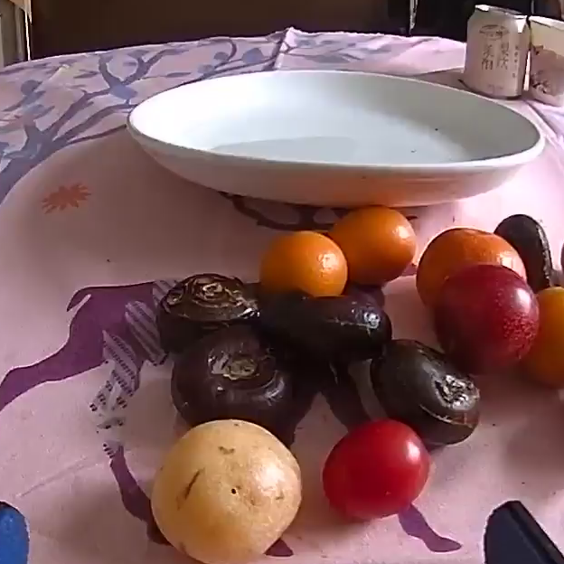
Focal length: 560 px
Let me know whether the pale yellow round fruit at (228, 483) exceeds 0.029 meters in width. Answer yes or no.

yes

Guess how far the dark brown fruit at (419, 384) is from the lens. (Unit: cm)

Close to 17.2 centimeters.

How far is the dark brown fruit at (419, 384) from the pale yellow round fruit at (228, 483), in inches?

Around 2.7 inches.

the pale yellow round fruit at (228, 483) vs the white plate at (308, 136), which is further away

I think the white plate.

